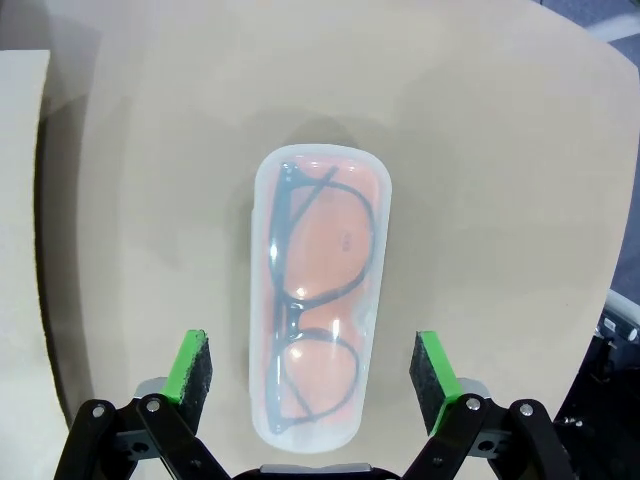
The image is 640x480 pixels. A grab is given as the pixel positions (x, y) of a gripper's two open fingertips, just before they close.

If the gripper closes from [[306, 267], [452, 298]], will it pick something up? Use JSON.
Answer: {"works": false, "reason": "finger_hits_object"}

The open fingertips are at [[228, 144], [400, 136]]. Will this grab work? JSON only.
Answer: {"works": false, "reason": "slips"}

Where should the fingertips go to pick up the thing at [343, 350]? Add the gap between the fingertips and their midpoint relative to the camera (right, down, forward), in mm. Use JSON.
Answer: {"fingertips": [[231, 303], [394, 314]], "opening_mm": 87, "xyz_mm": [-4, 33, 188]}

